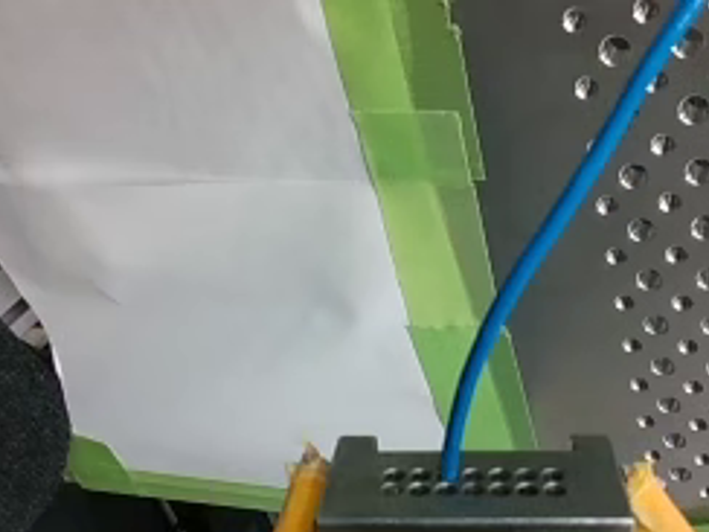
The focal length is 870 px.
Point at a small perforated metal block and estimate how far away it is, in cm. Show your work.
Position in the image: (524, 524)
Opposite edges: (321, 510), (629, 510)
Size in pixels = 629 - 321 = 308 px
Physical size ≈ 4.0 cm
Depth = focal length * physical size / size in pixels = 870 * 4.0 / 308 = 11.3 cm
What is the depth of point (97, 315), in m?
0.461
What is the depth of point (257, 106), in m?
0.309
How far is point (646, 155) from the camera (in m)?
0.267
